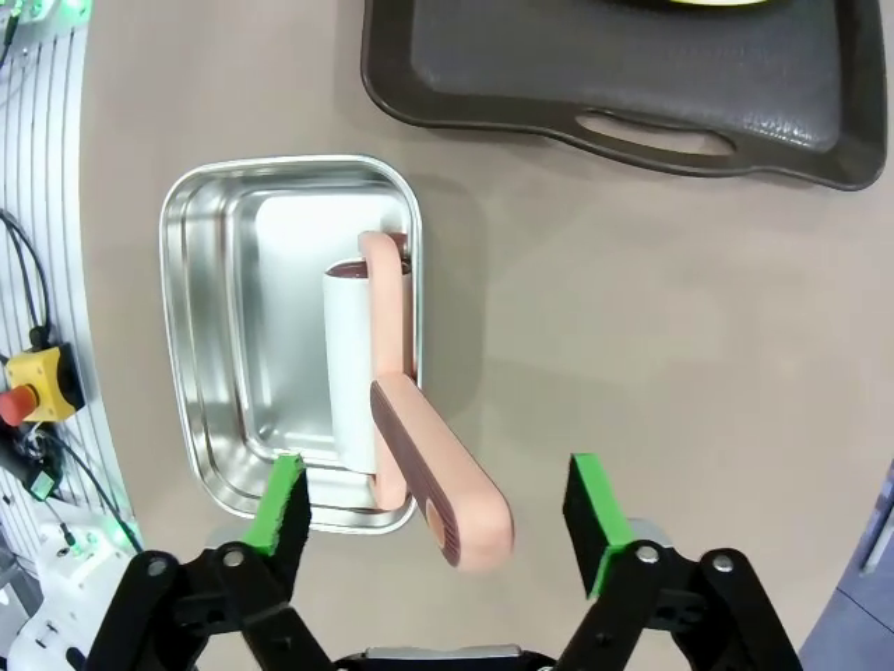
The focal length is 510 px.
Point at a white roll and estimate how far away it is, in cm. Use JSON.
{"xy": [345, 285], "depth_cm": 22.5}
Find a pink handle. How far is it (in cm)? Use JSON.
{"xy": [464, 506], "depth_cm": 12.7}
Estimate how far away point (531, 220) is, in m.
0.252
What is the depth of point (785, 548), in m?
0.296
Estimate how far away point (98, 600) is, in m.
0.461
